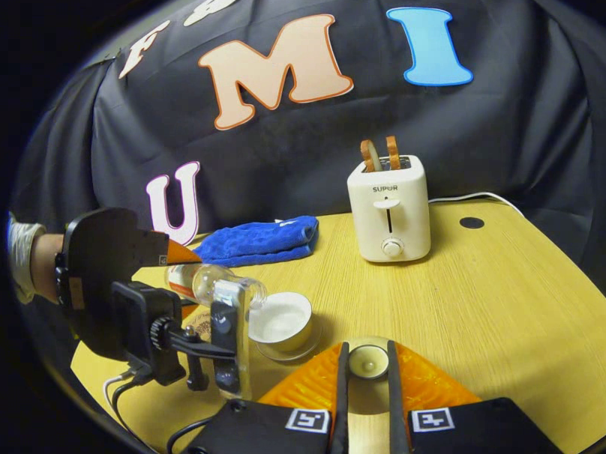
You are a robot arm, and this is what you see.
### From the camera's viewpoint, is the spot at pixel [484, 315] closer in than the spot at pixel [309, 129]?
yes

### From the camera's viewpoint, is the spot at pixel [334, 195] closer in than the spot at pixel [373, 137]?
no

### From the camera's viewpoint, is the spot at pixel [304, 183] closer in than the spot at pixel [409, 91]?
no

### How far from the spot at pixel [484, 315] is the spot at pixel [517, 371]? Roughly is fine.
approximately 10 cm

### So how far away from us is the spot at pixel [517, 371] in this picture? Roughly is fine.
approximately 12 cm

